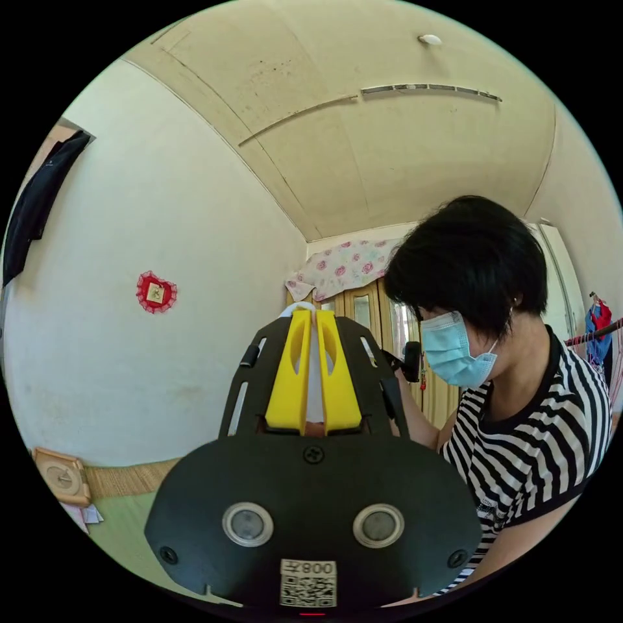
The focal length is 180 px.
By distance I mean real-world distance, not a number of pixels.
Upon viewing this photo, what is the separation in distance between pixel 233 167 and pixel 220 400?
2262 mm

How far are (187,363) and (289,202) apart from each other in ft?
7.182

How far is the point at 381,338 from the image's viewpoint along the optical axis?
1.812 m

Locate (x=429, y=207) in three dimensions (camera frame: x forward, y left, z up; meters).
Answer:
(1.980, -1.560, 1.503)

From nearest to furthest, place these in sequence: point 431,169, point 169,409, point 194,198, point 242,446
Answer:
1. point 242,446
2. point 169,409
3. point 194,198
4. point 431,169

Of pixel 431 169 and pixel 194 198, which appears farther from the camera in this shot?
pixel 431 169

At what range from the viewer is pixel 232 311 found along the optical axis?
1553mm

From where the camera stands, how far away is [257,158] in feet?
4.799

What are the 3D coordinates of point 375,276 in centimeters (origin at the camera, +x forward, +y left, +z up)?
(186.5, -63.1, 43.7)

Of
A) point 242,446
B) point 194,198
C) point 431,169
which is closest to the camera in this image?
point 242,446

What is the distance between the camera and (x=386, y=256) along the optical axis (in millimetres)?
1845

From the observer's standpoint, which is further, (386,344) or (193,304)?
(386,344)

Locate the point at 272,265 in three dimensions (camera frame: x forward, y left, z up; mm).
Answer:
(2113, 514, 624)

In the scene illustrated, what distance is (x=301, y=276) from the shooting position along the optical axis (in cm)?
230.8

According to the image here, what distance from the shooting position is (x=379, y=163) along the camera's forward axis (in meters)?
1.490

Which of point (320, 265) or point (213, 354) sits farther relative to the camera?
point (320, 265)

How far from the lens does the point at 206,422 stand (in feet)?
3.854

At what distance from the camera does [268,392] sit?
7.0 cm

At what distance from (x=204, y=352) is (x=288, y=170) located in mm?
2021

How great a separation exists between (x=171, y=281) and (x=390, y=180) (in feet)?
7.869

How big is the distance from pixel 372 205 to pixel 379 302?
134.5cm

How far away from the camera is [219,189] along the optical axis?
1305 mm

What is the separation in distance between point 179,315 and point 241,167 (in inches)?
66.42
